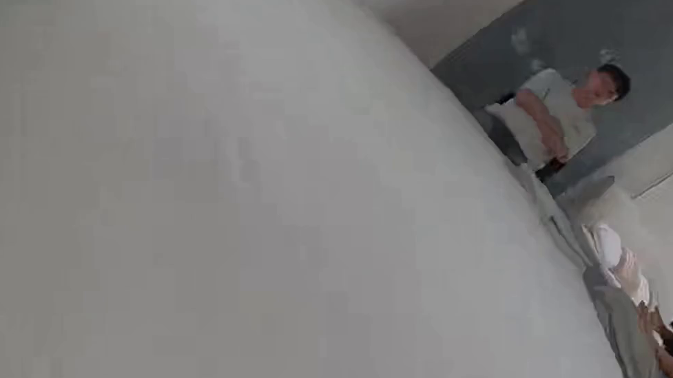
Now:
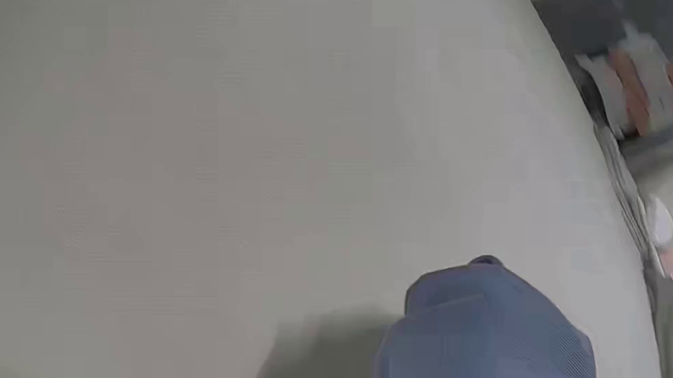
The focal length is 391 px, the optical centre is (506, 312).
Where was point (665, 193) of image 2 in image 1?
[608, 217]
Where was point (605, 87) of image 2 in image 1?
[517, 127]
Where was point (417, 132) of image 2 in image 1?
[237, 164]
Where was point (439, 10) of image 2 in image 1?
[282, 68]
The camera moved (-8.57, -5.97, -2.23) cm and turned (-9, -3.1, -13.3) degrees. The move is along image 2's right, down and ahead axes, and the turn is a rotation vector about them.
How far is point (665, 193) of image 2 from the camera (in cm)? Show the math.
In image 1: (608, 217)
Lens distortion: too large to triangulate
Depth ≈ 291.0 cm
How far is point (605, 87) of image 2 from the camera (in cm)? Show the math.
In image 1: (517, 127)
Lens distortion: too large to triangulate
Depth ≈ 150.4 cm
